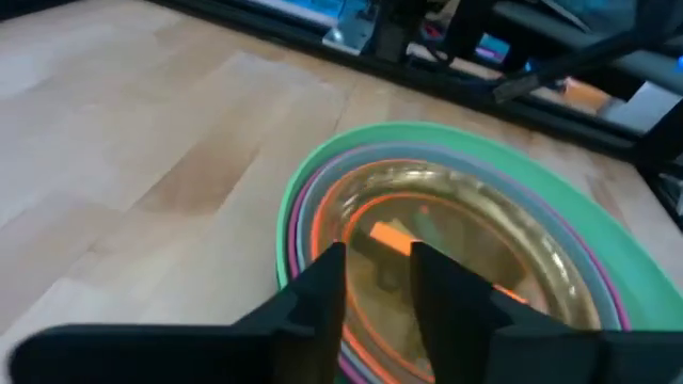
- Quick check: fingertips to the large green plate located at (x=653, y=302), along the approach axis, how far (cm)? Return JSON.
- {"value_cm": 8.9}
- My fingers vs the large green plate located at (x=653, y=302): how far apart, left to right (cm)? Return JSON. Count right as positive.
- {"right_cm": 18.9}
